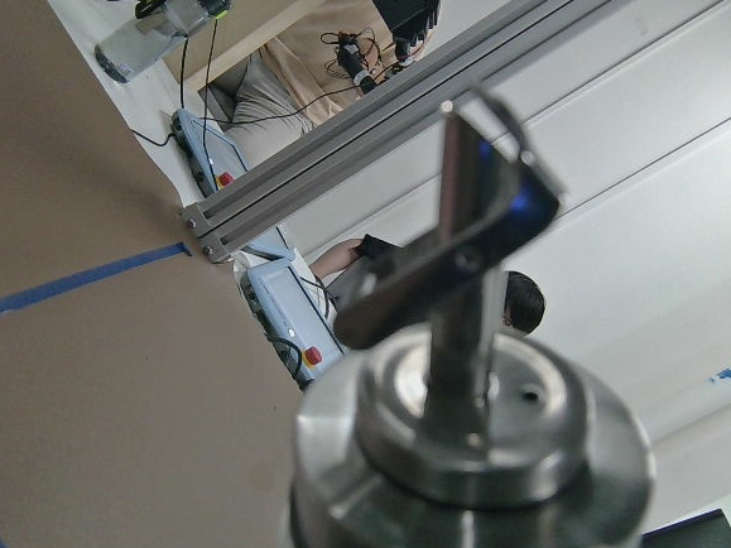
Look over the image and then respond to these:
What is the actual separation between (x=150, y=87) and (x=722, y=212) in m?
2.329

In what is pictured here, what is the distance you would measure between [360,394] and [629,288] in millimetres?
2597

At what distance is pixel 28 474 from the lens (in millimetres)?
304

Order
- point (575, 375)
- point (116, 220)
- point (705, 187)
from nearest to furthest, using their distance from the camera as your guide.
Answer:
point (575, 375) < point (116, 220) < point (705, 187)

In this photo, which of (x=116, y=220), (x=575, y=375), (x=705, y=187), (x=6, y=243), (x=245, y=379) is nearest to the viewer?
(x=575, y=375)

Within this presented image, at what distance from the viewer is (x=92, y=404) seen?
370 millimetres

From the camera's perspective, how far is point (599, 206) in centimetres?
247.1

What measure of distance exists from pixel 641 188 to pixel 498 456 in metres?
2.602

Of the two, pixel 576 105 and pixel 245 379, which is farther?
pixel 576 105

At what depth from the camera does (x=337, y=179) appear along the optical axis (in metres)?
0.587

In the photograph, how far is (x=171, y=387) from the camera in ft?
1.486

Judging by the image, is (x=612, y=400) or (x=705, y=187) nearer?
(x=612, y=400)

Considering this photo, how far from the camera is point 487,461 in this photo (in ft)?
0.452

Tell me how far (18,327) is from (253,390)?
249 millimetres

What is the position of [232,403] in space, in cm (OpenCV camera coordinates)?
(-11.7, 11.5, 52.0)

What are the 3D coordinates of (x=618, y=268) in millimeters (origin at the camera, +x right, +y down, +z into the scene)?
(1091, -25, 2494)

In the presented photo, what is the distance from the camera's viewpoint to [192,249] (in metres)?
0.599

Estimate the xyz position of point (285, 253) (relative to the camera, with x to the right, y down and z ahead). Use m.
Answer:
(-0.155, -0.041, 1.144)

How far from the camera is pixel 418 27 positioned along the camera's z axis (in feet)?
3.892

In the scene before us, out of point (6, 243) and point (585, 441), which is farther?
point (6, 243)

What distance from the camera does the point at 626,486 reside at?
14.5 cm

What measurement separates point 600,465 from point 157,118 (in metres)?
1.015

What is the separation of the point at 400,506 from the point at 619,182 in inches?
101.50
